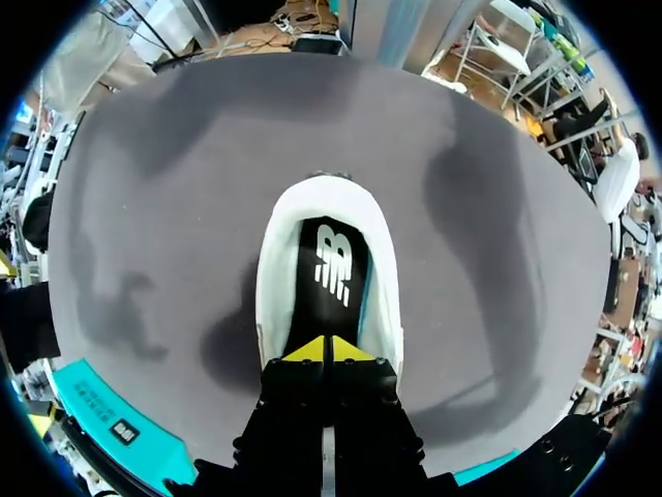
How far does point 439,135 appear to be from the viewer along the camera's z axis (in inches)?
8.01

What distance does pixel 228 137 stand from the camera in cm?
20.5

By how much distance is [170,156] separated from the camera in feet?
0.673

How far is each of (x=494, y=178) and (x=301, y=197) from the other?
247 millimetres

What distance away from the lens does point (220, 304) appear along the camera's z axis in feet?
0.687

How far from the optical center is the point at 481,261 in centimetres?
20.7

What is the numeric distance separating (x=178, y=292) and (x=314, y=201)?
0.206 metres

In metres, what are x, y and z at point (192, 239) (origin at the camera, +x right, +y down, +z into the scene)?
(-0.151, -0.015, 0.208)

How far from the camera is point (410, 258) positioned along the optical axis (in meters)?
0.207

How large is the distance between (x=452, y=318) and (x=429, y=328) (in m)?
0.030

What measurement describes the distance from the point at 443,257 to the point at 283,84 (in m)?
0.271

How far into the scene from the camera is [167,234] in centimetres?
20.8

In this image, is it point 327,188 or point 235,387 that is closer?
point 327,188

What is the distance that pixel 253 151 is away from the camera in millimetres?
205

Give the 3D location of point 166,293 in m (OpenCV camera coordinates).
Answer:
(-0.199, 0.049, 0.210)

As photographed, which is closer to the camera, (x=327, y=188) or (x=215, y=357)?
(x=327, y=188)
